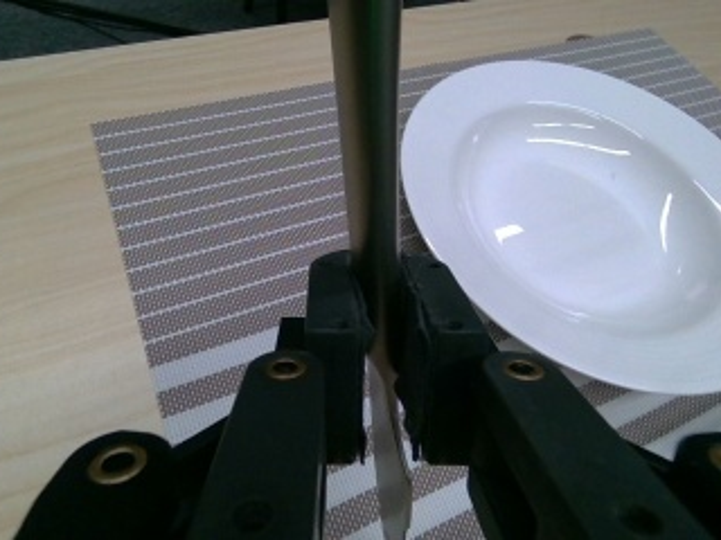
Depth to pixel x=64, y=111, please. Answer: 26.6 cm
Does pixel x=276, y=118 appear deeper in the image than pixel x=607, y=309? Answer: Yes
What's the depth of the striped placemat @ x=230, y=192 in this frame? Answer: 25.8 cm
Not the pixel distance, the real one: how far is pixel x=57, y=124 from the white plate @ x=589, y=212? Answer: 30.4 cm
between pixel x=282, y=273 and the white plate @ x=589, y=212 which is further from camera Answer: The white plate @ x=589, y=212
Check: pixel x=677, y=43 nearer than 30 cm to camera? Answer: No
